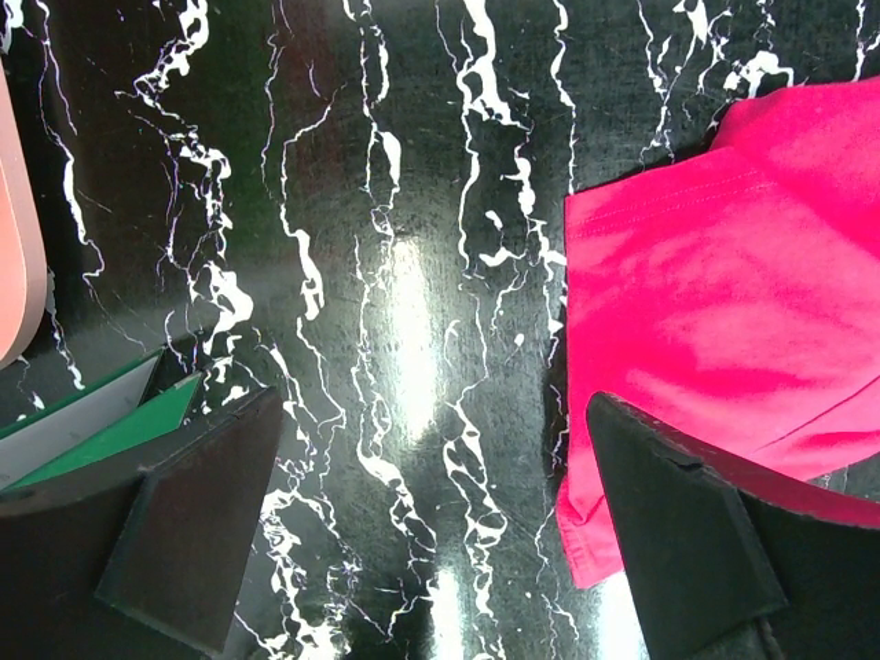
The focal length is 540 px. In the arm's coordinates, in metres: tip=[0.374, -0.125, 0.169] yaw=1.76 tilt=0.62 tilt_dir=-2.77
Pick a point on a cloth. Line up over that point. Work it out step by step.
Cloth: pixel (725, 267)
Going straight down, the gripper lands at: (473, 298)
Gap right in the picture ≈ 0.117 m
Gap up in the picture ≈ 0.026 m
Picture right, in the arm's axes = (cos(yaw), sin(yaw)) = (cos(1.76), sin(1.76)) = (-0.188, 0.982)
Picture up, in the arm's axes = (-sin(yaw), cos(yaw)) = (-0.982, -0.188)
Move = gap right * picture right + gap up * picture up = 0.117 * (-0.188, 0.982) + 0.026 * (-0.982, -0.188) = (-0.048, 0.110) m
Target = tip + move = (0.374, -0.125) + (-0.048, 0.110) = (0.326, -0.015) m
Length of the move = sqrt((-0.048)^2 + 0.110^2) = 0.120 m
Lined up already (within 0.02 m)? 0.120 >= 0.02, so no
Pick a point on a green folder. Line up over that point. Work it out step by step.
Green folder: pixel (160, 415)
Going straight down, the gripper lands at: (473, 298)
Gap right in the picture ≈ -0.175 m
Gap up in the picture ≈ -0.068 m
Picture right, in the arm's axes = (cos(yaw), sin(yaw)) = (cos(1.76), sin(1.76)) = (-0.188, 0.982)
Picture up, in the arm's axes = (-sin(yaw), cos(yaw)) = (-0.982, -0.188)
Move = gap right * picture right + gap up * picture up = -0.175 * (-0.188, 0.982) + (-0.068) * (-0.982, -0.188) = (0.100, -0.159) m
Target = tip + move = (0.374, -0.125) + (0.100, -0.159) = (0.474, -0.284) m
Length of the move = sqrt(0.100^2 + (-0.159)^2) = 0.188 m
Lined up already (within 0.02 m)? 0.188 >= 0.02, so no
